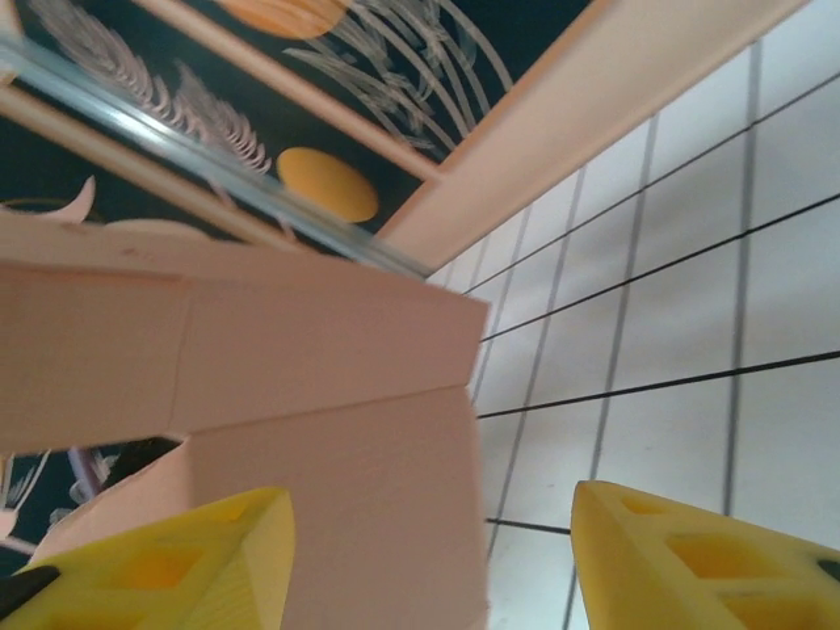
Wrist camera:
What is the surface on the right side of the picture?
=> White tiles with dark grout lines
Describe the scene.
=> Two yellow gripper fingers reach in from the bottom of a tilted view, with an open, plain cardboard box on the left. White tiles with dark lines fill the right side. Behind the box, a dark patterned surface with pale leaf-like shapes and yellow-orange ovals is crossed by light-coloured bars and a shiny metallic strip.
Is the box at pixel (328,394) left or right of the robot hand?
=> left
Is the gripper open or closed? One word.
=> Open
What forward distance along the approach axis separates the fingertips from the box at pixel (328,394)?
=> 76 mm
